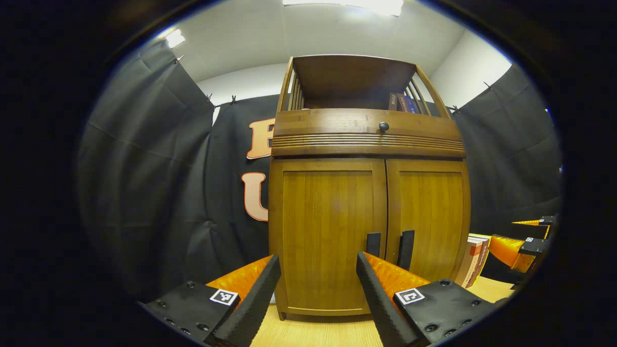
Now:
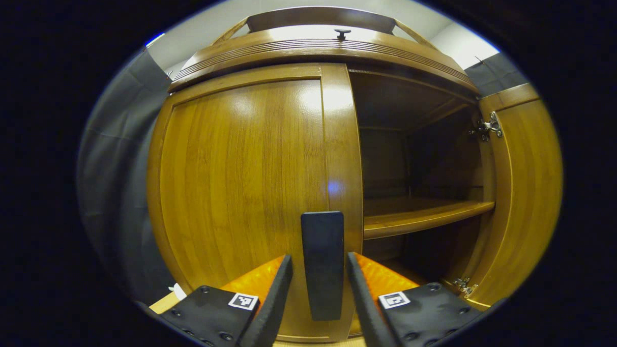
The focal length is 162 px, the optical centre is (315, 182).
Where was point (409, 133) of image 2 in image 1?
hidden
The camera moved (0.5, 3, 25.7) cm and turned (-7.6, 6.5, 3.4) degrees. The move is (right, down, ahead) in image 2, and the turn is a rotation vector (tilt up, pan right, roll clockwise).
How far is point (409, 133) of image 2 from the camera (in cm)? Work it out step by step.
In image 1: hidden, so can't triangulate
Depth ≈ 46.5 cm
